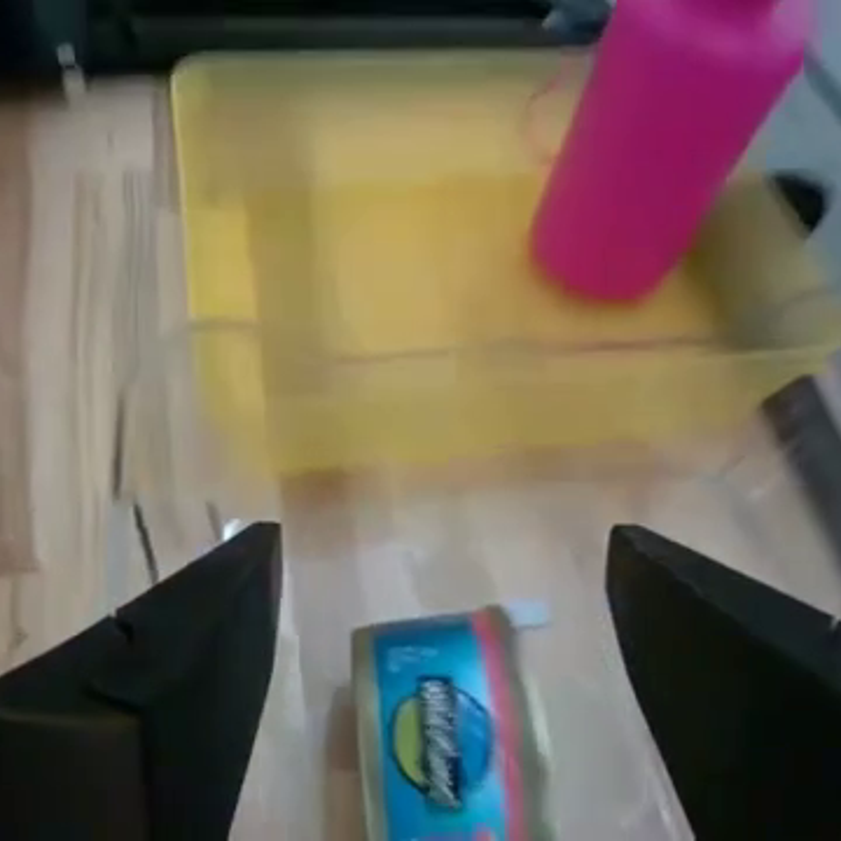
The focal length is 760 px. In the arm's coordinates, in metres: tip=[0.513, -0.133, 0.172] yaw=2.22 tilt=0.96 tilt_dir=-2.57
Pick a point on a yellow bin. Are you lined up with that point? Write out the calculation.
Yellow bin: pixel (442, 402)
Where the gripper would land, going straight down: (373, 714)
Gap right in the image: about 0.027 m
Gap up in the image: about 0.117 m
Image right, in the arm's axes = (cos(yaw), sin(yaw)) = (cos(2.22), sin(2.22)) = (-0.605, 0.797)
Image up, in the arm's axes = (-sin(yaw), cos(yaw)) = (-0.797, -0.605)
Move = gap right * image right + gap up * image up = 0.027 * (-0.605, 0.797) + 0.117 * (-0.797, -0.605) = (-0.110, -0.049) m
Goal = tip + move = (0.513, -0.133) + (-0.110, -0.049) = (0.403, -0.182) m
Length of the move = sqrt((-0.110)^2 + (-0.049)^2) = 0.120 m
Lined up (within 0.02 m)? 0.120 >= 0.02, so no
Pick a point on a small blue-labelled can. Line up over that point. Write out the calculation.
Small blue-labelled can: pixel (440, 748)
Where the gripper would land, going straight down: (373, 714)
Gap right in the image: about 0.016 m
Gap up in the image: about -0.008 m
Image right, in the arm's axes = (cos(yaw), sin(yaw)) = (cos(2.22), sin(2.22)) = (-0.605, 0.797)
Image up, in the arm's axes = (-sin(yaw), cos(yaw)) = (-0.797, -0.605)
Move = gap right * image right + gap up * image up = 0.016 * (-0.605, 0.797) + (-0.008) * (-0.797, -0.605) = (-0.003, 0.018) m
Goal = tip + move = (0.513, -0.133) + (-0.003, 0.018) = (0.510, -0.115) m
Length of the move = sqrt((-0.003)^2 + 0.018^2) = 0.018 m
Lined up already (within 0.02 m)? 0.018 < 0.02, so yes
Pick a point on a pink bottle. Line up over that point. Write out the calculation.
Pink bottle: pixel (652, 141)
Where the gripper would land, going straight down: (373, 714)
Gap right in the image: about 0.106 m
Gap up in the image: about 0.213 m
Image right, in the arm's axes = (cos(yaw), sin(yaw)) = (cos(2.22), sin(2.22)) = (-0.605, 0.797)
Image up, in the arm's axes = (-sin(yaw), cos(yaw)) = (-0.797, -0.605)
Move = gap right * image right + gap up * image up = 0.106 * (-0.605, 0.797) + 0.213 * (-0.797, -0.605) = (-0.234, -0.044) m
Goal = tip + move = (0.513, -0.133) + (-0.234, -0.044) = (0.279, -0.177) m
Length of the move = sqrt((-0.234)^2 + (-0.044)^2) = 0.238 m
Lined up already (within 0.02 m)? 0.238 >= 0.02, so no
